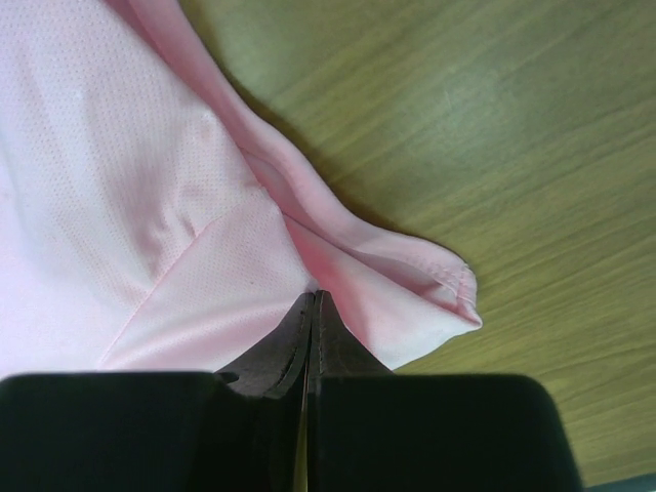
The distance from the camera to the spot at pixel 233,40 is 133 millimeters.
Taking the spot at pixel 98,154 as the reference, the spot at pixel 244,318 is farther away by 37 millimeters.
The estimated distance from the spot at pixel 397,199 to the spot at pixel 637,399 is 191 millimeters.
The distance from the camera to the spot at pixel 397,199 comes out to 162 millimeters.
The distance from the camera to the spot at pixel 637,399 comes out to 226 millimeters.
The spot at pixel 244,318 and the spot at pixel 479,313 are 110 millimeters apart.
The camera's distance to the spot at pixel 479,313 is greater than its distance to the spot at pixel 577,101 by 53 millimeters.
